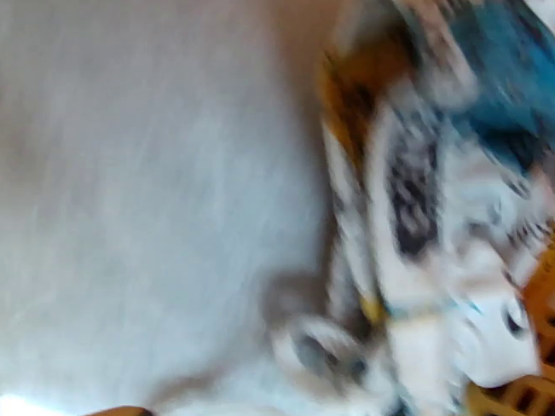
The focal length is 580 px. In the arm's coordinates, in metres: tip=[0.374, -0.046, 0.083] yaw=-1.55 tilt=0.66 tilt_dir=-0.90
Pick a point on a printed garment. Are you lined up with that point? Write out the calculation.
Printed garment: at (518, 170)
Going straight down, the gripper lands at: (167, 286)
Error right in the picture ≈ 0.095 m
Error up in the picture ≈ 0.031 m
Picture right, in the arm's axes = (cos(yaw), sin(yaw)) = (cos(-1.55), sin(-1.55)) = (0.021, -1.000)
Picture up, in the arm's axes = (-sin(yaw), cos(yaw)) = (1.000, 0.021)
Move = error right × picture right + error up × picture up = 0.095 × (0.021, -1.000) + 0.031 × (1.000, 0.021) = (0.033, -0.094) m
Goal = tip + move = (0.374, -0.046) + (0.033, -0.094) = (0.407, -0.140) m
Distance to move = √(0.033² + (-0.094)²) = 0.100 m
Lined up (within 0.02 m)? 0.100 ≥ 0.02, so no
